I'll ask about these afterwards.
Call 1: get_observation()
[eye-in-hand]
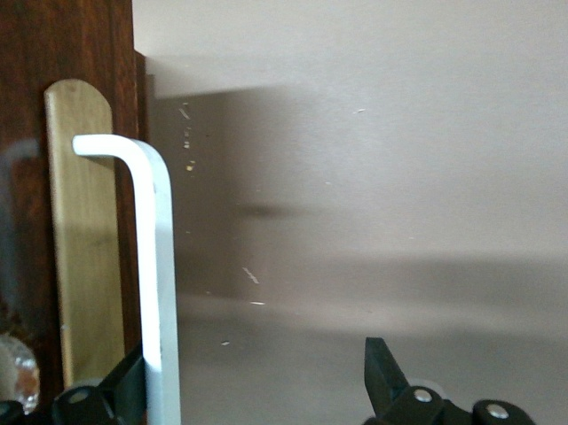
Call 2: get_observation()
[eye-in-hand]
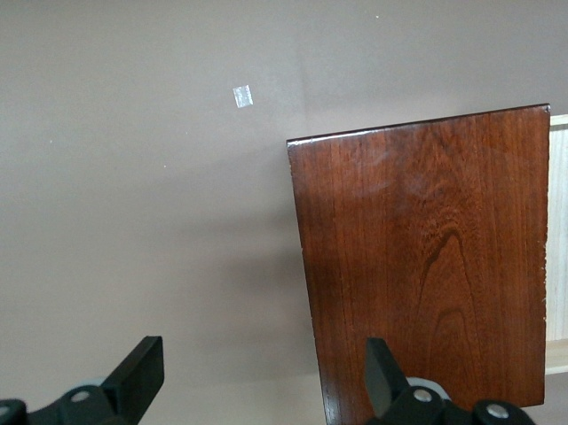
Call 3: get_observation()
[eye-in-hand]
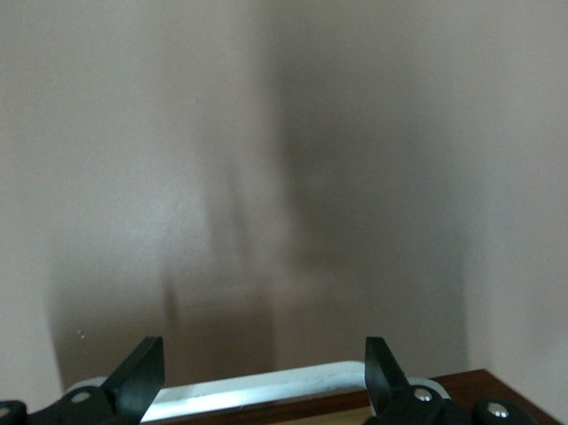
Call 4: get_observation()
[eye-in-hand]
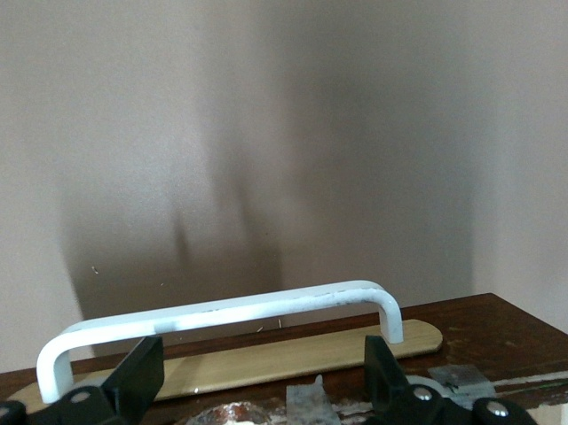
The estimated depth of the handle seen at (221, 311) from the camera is 15.8 cm.
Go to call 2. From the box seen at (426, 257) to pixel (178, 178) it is 39.0 cm.
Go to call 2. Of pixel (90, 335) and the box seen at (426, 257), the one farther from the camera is pixel (90, 335).
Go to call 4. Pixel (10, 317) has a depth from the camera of 29.1 cm.
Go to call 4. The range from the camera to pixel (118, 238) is 28.6 cm.
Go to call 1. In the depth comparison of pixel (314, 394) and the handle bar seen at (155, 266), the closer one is the handle bar seen at (155, 266).
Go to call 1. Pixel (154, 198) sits 12.4 cm from the camera.
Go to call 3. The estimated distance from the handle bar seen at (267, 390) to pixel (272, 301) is 13.1 cm.
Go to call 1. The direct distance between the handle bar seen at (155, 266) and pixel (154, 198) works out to 2.5 cm.
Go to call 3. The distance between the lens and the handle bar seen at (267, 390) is 16.5 cm.
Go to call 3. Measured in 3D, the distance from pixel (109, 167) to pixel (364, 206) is 21.1 cm.
